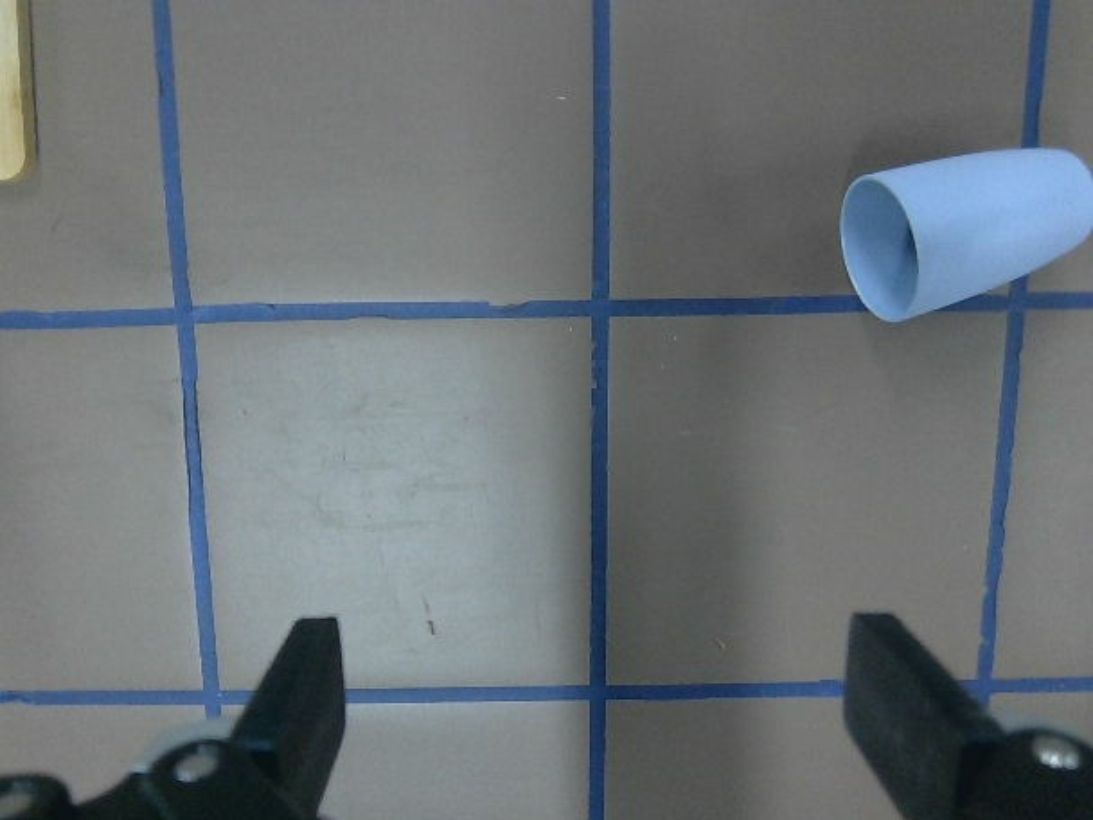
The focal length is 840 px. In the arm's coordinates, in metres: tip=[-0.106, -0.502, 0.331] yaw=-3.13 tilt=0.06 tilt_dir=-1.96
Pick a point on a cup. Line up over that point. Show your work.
Cup: at (939, 232)
Going straight down, the gripper lands at: (551, 408)
Offset right in the picture ≈ 0.185 m
Offset up in the picture ≈ 0.093 m
Picture right, in the arm's axes = (cos(yaw), sin(yaw)) = (cos(-3.13), sin(-3.13)) = (-1.000, -0.012)
Picture up, in the arm's axes = (-sin(yaw), cos(yaw)) = (0.012, -1.000)
Move = offset right × picture right + offset up × picture up = 0.185 × (-1.000, -0.012) + 0.093 × (0.012, -1.000) = (-0.184, -0.095) m
Target = tip + move = (-0.106, -0.502) + (-0.184, -0.095) = (-0.290, -0.597) m
Distance to move = √((-0.184)² + (-0.095)²) = 0.207 m
Lined up before the move (within 0.02 m)? 0.207 ≥ 0.02, so no
